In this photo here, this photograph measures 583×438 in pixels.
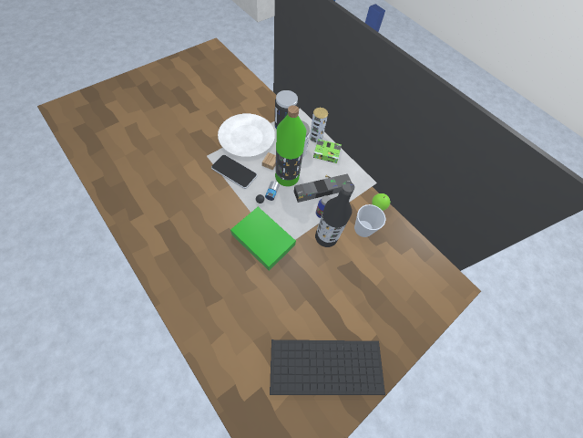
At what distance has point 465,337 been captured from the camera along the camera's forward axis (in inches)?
69.02

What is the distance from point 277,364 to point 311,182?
572mm

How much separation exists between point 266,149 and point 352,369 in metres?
0.775

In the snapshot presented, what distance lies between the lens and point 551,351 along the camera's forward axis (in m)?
1.748

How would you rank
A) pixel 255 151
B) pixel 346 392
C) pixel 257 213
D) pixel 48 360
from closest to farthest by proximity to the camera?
pixel 346 392
pixel 257 213
pixel 255 151
pixel 48 360

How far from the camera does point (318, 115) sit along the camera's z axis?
40.29 inches

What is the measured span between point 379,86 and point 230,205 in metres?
0.823

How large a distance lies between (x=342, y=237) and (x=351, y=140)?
805 mm

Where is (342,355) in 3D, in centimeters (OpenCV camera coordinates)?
(13.7, 36.9, 78.6)

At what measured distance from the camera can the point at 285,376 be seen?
755mm

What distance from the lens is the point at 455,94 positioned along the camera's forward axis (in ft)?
3.303

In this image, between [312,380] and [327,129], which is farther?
[327,129]

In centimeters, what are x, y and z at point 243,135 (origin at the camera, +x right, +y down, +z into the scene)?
(-18.6, -32.4, 112.8)

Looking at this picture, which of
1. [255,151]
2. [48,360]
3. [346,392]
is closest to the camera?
[346,392]

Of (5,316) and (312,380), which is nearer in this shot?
(312,380)

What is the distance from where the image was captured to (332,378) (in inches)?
29.93

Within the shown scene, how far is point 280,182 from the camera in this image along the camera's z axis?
3.377ft

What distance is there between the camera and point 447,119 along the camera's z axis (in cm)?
107.7

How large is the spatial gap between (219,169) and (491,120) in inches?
36.77

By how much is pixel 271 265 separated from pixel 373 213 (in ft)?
1.227

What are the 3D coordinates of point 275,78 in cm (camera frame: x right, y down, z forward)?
(-10.1, -89.2, 183.9)

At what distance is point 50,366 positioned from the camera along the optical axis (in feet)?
5.059
